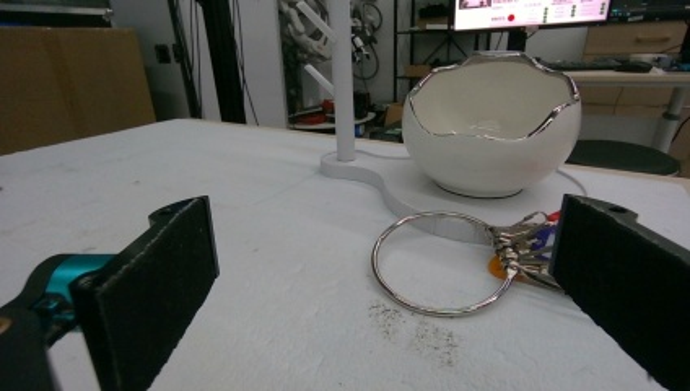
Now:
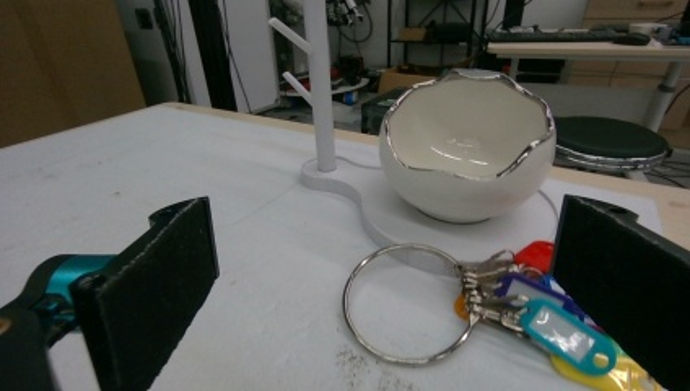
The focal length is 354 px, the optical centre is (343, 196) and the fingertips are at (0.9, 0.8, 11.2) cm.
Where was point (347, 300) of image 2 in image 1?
[376, 261]
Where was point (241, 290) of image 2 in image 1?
[265, 256]
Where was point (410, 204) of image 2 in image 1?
[436, 182]
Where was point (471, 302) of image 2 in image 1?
[507, 258]
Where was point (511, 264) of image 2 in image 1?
[546, 222]
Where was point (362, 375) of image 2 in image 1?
[397, 325]
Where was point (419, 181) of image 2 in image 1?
[445, 149]
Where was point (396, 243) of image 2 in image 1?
[424, 212]
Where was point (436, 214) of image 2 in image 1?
[463, 189]
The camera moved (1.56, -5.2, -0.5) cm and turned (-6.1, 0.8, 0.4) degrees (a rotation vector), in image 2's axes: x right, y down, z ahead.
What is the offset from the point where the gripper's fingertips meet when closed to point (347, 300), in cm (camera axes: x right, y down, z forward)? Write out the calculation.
Same point in image 1: (376, 261)
Lens distortion: small
Corrected for the turn = (376, 261) rotated by (6.1, -0.8, -0.4) degrees = (371, 222)
Parallax in y = 222 − 300 = -78 px
Pixels from centre = 222 − 196 = 26 px
Depth = (focal length × move down − pixels from centre × move ahead) / parallax = (354 × (-5.2) − 26 × (-0.5)) / (-78) = (-1840.8 − (-13)) / (-78) = -1827.8 / (-78) = 23.4 cm
Right of the camera = (x − centre x) × depth / focal length = (347 − 343) × 23.4 / 354 = 0.3 cm
Down from the camera = (y − centre y) × depth / focal length = (300 − 196) × 23.4 / 354 = 6.9 cm
Offset = (right, down, depth) − fingertips = (0.3, 6.9, 23.4) − (0.9, 0.8, 11.2) = (-0.6, 6.1, 12.2) cm
Between the fingers? no
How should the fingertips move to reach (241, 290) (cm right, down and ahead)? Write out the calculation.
Same point in image 1: (265, 256)
Lens distortion: small
Corrected for the turn = (265, 256) rotated by (6.1, -0.8, -0.4) degrees = (261, 218)
Parallax in y = 218 − 290 = -72 px
Pixels from centre = 218 − 196 = 22 px
Depth = (focal length × move down − pixels from centre × move ahead) / parallax = (354 × (-5.2) − 22 × (-0.5)) / (-72) = (-1840.8 − (-11)) / (-72) = -1829.8 / (-72) = 25.4 cm
Right of the camera = (x − centre x) × depth / focal length = (241 − 343) × 25.4 / 354 = -7.3 cm
Down from the camera = (y − centre y) × depth / focal length = (290 − 196) × 25.4 / 354 = 6.7 cm
Offset = (right, down, depth) − fingertips = (-7.3, 6.7, 25.4) − (0.9, 0.8, 11.2) = (-8.2, 5.9, 14.2) cm
Between the fingers? no
